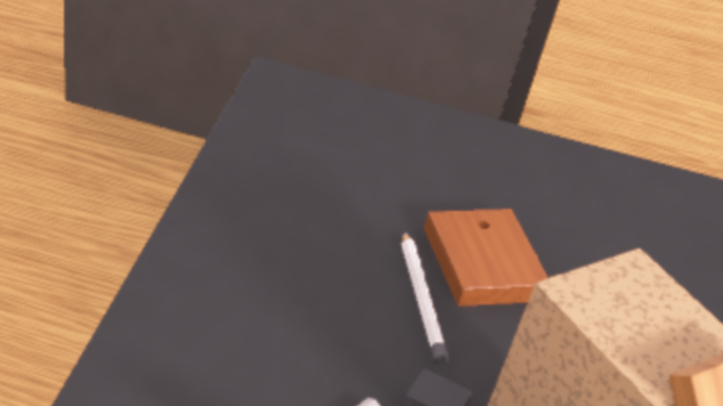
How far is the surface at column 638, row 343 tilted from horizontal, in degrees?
around 0 deg
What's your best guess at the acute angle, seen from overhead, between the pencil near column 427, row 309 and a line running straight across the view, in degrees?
around 80 deg
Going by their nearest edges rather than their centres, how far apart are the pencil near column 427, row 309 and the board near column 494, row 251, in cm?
around 1.3 centimeters
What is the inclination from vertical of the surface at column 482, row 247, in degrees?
around 90 deg
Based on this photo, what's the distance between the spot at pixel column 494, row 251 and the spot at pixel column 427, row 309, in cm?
around 6.7 centimeters
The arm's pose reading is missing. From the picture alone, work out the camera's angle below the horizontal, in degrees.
around 38 deg
